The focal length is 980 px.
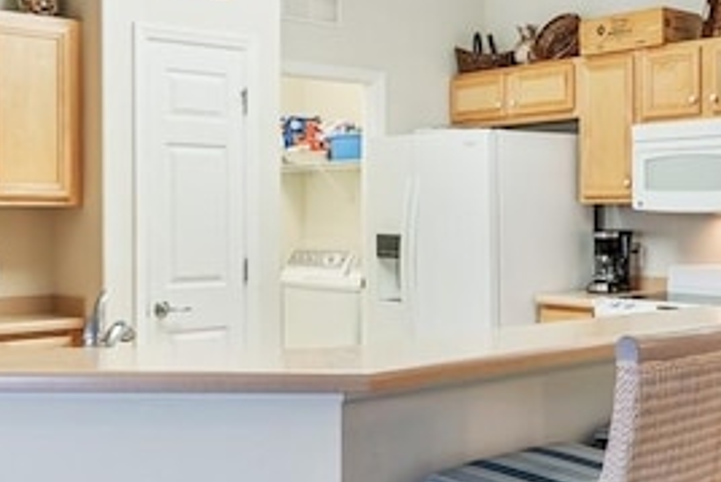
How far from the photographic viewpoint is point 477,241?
15.8 feet

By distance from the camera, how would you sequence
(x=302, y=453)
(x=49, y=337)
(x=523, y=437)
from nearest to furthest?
(x=302, y=453) < (x=523, y=437) < (x=49, y=337)

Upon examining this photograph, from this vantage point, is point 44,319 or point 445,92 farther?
point 445,92

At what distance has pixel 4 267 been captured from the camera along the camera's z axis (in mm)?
4250

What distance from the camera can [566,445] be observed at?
2.24 meters

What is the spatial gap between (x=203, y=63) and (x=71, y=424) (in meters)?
2.57

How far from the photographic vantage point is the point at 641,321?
8.36ft

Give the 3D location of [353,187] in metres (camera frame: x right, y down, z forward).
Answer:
(-0.03, -0.34, 6.25)

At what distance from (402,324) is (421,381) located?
3.38 metres

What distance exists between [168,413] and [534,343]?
77cm

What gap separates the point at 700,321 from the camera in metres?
2.57

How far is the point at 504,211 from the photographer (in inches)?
190

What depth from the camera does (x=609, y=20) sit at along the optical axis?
15.9 ft

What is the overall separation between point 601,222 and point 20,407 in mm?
3921

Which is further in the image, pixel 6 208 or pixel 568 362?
pixel 6 208

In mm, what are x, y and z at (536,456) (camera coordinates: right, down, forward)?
(378, 457, 2081)

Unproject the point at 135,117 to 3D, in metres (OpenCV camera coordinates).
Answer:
(-0.90, -0.50, 4.05)

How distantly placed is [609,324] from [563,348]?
45 centimetres

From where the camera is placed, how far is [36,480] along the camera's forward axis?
1902mm

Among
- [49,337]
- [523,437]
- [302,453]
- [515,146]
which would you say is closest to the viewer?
[302,453]

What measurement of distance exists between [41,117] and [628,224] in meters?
2.98

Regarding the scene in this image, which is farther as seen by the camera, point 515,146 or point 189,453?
point 515,146

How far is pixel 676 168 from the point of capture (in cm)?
446
